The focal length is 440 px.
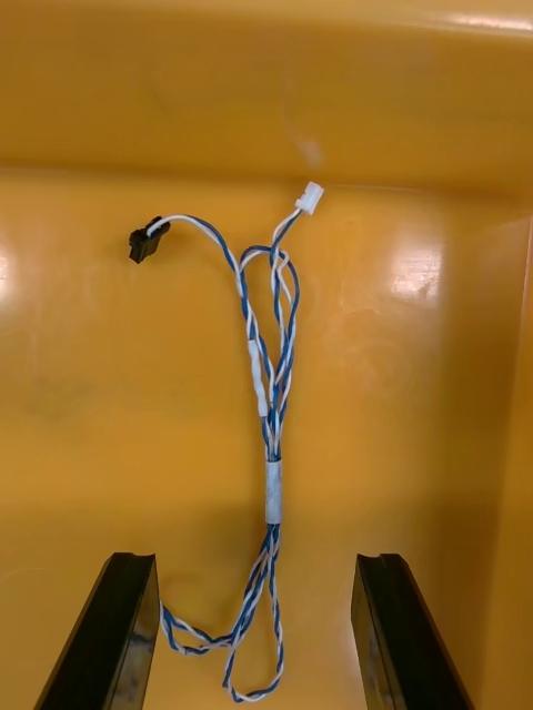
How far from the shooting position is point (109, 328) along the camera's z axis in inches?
5.10

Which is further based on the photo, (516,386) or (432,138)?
(516,386)

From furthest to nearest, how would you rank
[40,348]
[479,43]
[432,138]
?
[40,348], [432,138], [479,43]

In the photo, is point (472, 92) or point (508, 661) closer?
point (472, 92)

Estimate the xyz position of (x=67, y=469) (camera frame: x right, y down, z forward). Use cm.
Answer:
(-5.7, 3.5, 13.1)

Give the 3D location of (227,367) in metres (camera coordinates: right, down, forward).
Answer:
(-0.009, 0.004, 0.133)

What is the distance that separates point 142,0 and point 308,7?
0.023 m

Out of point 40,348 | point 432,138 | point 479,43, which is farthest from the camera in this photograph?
point 40,348

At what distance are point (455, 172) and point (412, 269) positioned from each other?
29 mm

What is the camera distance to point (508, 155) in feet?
0.347

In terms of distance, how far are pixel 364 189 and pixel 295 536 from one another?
109 mm

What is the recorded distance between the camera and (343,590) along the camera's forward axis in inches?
5.65

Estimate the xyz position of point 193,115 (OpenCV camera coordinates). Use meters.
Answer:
(-0.013, -0.050, 0.092)

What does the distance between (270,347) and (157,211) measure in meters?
0.051

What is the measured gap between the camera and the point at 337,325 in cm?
13.4

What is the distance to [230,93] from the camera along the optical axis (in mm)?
83

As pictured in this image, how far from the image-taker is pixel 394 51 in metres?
0.069

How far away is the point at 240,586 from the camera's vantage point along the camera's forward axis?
0.140 metres

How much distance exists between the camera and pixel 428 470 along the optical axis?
14.1 centimetres

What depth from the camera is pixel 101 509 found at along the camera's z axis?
0.438 ft

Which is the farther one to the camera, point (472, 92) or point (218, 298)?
point (218, 298)

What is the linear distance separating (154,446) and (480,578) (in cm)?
11.8

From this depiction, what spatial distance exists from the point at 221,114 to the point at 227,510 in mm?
109
